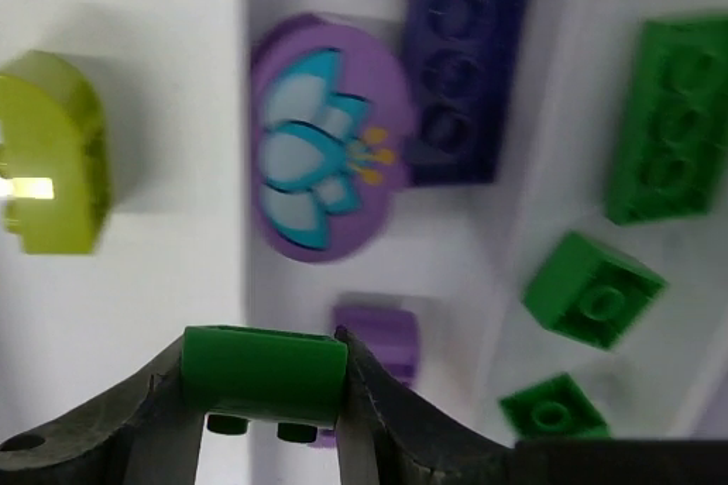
Would moving the yellow-green lego at 44,105 leftward in the camera view bring it horizontally closer to the dark green lego at 590,291?
no

Measuring each object's horizontal distance from the right edge of the image, which is farther, the yellow-green lego at 44,105 or the dark green lego at 590,291?
the yellow-green lego

Suppose the lens is sharp at the distance of the yellow-green lego at 44,105. Is the dark green lego at 590,291 blurry from being in front of the focus or behind the focus?
behind the focus

For a loop over y counting up from 0 in top-left-origin pixel coordinates, which is reached first, the yellow-green lego at 44,105 or the dark green lego at 590,291?
the yellow-green lego

Consider two claims. First: the dark green lego at 590,291 is farther from the lens than the yellow-green lego at 44,105. Second: the yellow-green lego at 44,105 is farther from the lens than the dark green lego at 590,291. Which one is wrong, the first claim or the second claim?
the second claim

